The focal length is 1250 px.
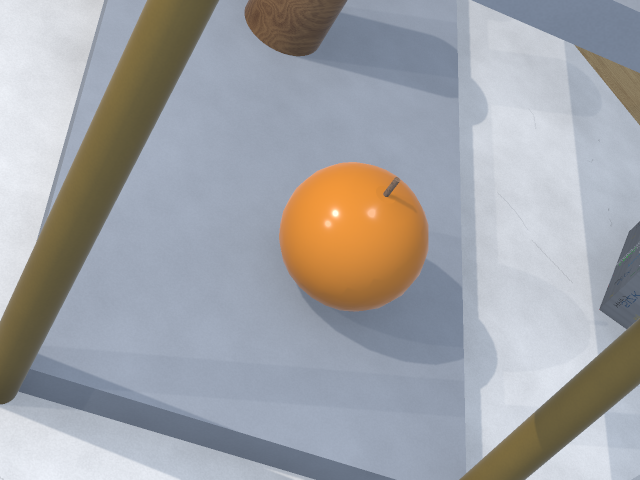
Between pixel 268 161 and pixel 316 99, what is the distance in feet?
0.189

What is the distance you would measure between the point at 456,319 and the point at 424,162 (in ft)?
0.310

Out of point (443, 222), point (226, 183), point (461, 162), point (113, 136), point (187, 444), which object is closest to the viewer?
point (113, 136)

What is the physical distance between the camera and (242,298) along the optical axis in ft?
1.709

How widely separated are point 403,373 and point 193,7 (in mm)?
255

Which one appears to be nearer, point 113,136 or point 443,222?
point 113,136

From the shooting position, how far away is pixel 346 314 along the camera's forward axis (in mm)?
541

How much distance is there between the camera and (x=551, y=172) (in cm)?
69.5

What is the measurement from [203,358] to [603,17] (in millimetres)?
233

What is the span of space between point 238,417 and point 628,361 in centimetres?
15.2

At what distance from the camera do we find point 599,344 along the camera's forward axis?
2.056 ft

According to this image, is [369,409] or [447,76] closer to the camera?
[369,409]

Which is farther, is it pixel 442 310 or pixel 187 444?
pixel 442 310

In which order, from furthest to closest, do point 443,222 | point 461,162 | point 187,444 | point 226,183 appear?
point 461,162
point 443,222
point 226,183
point 187,444

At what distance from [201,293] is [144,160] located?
7.0 centimetres

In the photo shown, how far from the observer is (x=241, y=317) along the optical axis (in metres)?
0.514

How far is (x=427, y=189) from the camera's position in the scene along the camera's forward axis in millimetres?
614

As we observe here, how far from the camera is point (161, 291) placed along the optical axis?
504 millimetres

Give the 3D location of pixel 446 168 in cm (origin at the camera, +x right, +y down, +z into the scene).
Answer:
(6.4, -3.6, 63.0)

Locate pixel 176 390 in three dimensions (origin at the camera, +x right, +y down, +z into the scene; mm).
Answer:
(-55, 58, 479)

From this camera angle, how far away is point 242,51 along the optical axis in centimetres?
61.5

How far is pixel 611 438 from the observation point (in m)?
0.590

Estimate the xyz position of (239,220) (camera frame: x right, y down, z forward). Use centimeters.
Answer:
(-3.5, -0.9, 54.7)
